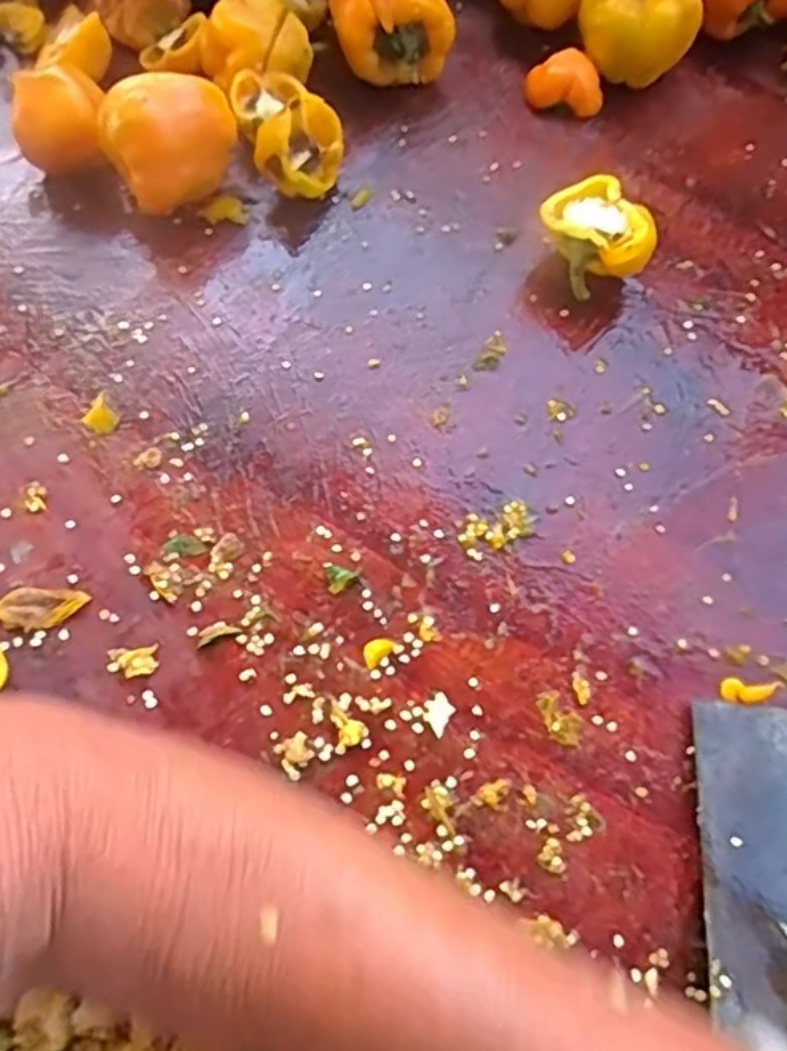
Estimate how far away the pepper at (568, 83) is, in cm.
53.0
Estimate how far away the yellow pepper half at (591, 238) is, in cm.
45.6
